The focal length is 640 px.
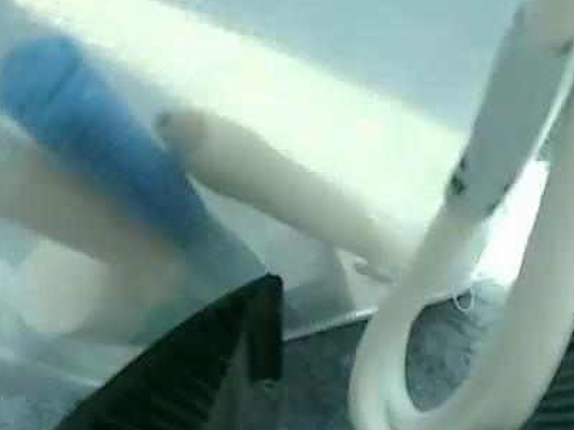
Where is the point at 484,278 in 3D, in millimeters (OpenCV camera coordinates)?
(67, 21, 215)

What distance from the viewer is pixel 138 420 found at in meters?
0.09

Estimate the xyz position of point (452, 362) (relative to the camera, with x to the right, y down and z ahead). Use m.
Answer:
(0.051, 0.045, 0.198)

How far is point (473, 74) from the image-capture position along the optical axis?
280 millimetres

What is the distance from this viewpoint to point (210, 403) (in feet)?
0.31

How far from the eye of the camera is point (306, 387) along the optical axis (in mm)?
198

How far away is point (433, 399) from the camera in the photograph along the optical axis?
0.19m

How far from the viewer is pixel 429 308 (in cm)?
21.0

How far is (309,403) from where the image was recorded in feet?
0.64

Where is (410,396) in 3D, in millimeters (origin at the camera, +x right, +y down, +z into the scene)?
(37, 54, 193)

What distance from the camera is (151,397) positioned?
0.311ft

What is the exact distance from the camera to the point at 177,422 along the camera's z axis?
9.2 centimetres
